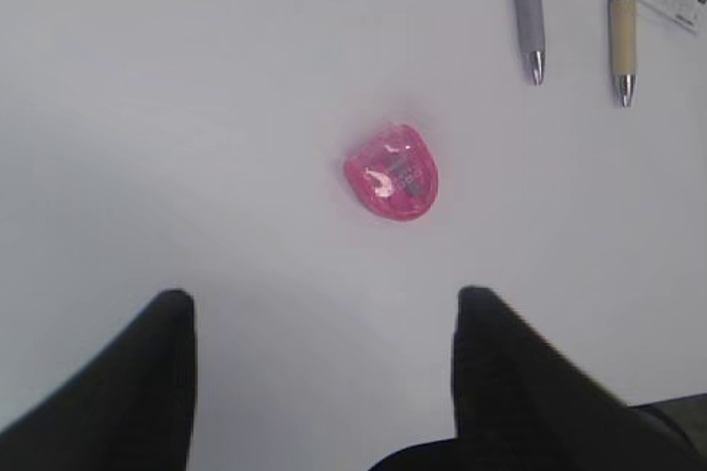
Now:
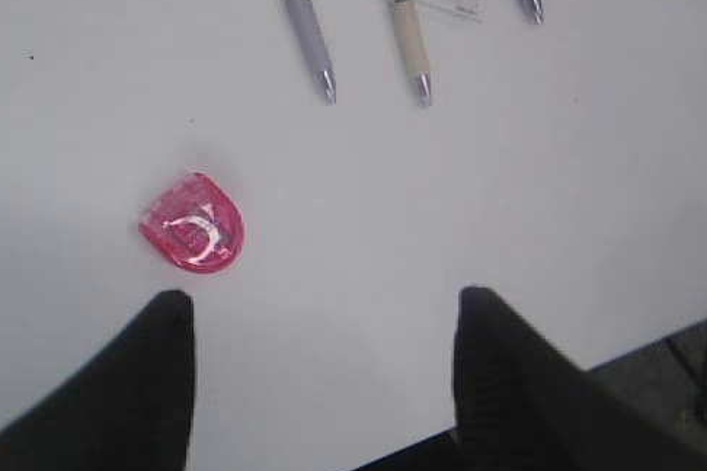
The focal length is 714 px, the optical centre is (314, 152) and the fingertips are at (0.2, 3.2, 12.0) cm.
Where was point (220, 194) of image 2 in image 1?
[422, 149]
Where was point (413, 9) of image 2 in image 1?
[634, 8]
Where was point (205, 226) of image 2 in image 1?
[404, 176]
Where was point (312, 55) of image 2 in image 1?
[528, 34]
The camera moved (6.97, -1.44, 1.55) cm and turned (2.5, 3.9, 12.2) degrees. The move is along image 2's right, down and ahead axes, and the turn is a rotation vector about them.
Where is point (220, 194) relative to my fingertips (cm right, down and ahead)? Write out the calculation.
Same point in image 1: (422, 149)
Lens distortion: small
With the camera's turn undone = (422, 149) rotated by (-2.5, -3.9, -12.2) degrees = (373, 162)
Parallax in x = 373 − 220 = 153 px
Pixels from centre = 373 − 314 = 59 px
Depth = (focal length × move right − pixels from centre × move ahead) / parallax = (714 × 6.97 − 59 × 1.55) / 153 = (4976.58 − 91.45) / 153 = 4885.13 / 153 = 31.9 cm
Right of the camera = (x − centre x) × depth / focal length = (220 − 314) × 31.9 / 714 = -4.2 cm
Down from the camera = (y − centre y) × depth / focal length = (194 − 152) × 31.9 / 714 = 1.9 cm
Offset = (right, down, depth) − fingertips = (-4.2, 1.9, 31.9) − (0.2, 3.2, 12.0) = (-4.4, -1.3, 19.9) cm
Between the fingers? no
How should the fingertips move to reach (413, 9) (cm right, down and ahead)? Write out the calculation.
Same point in image 1: (634, 8)
Lens distortion: small
With the camera's turn undone = (634, 8) rotated by (-2.5, -3.9, -12.2) degrees = (542, -14)
Parallax in x = 542 − 413 = 129 px
Pixels from centre = 542 − 314 = 228 px
Depth = (focal length × move right − pixels from centre × move ahead) / parallax = (714 × 6.97 − 228 × 1.55) / 129 = (4976.58 − 353.4) / 129 = 4623.18 / 129 = 35.8 cm
Right of the camera = (x − centre x) × depth / focal length = (413 − 314) × 35.8 / 714 = 5.0 cm
Down from the camera = (y − centre y) × depth / focal length = (9 − 152) × 35.8 / 714 = -7.2 cm
Offset = (right, down, depth) − fingertips = (5.0, -7.2, 35.8) − (0.2, 3.2, 12.0) = (4.8, -10.4, 23.8) cm
Between the fingers? no
